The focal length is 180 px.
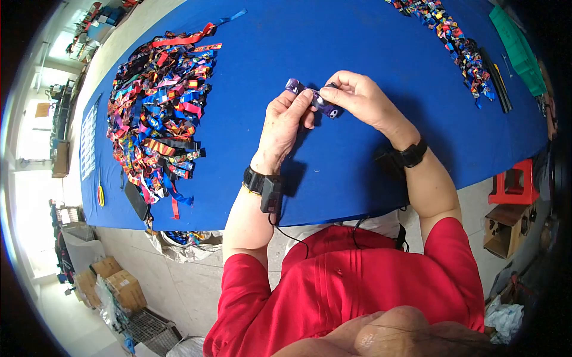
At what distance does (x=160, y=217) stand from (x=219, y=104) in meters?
0.391

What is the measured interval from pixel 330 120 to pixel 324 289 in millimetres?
305

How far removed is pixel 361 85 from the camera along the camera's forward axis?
236 millimetres

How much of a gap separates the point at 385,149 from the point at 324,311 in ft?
1.029

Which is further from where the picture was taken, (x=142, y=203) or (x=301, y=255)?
(x=142, y=203)

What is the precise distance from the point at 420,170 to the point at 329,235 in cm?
28.2

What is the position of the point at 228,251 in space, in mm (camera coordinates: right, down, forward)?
(-116, 161, 347)

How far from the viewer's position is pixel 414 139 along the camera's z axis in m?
0.227

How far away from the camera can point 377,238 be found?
39.0 cm

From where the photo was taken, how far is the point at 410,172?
0.267m

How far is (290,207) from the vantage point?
1.243ft

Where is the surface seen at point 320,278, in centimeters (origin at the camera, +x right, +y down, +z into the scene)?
(5.5, 15.7, 23.9)

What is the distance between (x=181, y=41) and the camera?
1.362ft

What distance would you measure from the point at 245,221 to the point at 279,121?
7.44 inches

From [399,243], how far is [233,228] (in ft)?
1.305

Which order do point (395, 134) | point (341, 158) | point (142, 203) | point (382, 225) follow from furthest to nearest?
point (142, 203), point (382, 225), point (341, 158), point (395, 134)

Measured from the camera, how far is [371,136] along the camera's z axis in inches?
13.13

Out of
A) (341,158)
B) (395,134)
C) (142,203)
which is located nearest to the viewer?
(395,134)

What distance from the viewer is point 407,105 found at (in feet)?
0.993

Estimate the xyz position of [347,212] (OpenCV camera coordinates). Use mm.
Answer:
(133, 81, 365)

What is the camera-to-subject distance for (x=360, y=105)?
23.2 centimetres

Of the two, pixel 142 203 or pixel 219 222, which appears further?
pixel 142 203

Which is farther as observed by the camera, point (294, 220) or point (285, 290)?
point (294, 220)
